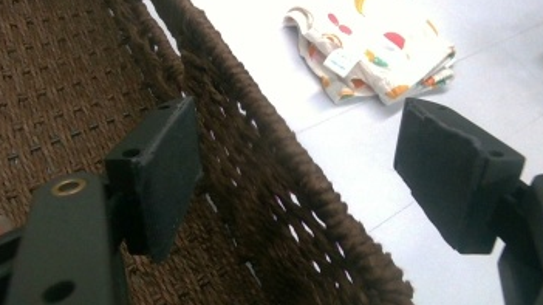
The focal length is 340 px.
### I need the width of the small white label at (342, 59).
I'd estimate 0.020 meters.

